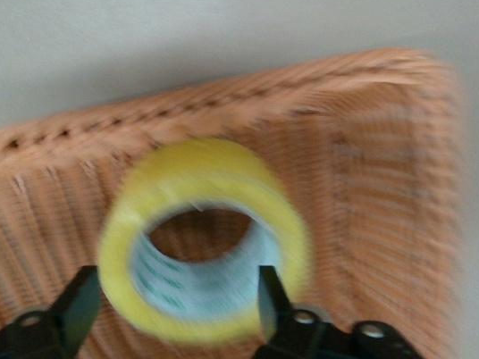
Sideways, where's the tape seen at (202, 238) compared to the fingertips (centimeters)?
Roughly 1.2cm to the right for the tape seen at (202, 238).
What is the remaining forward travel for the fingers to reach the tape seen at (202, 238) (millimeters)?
77mm more.
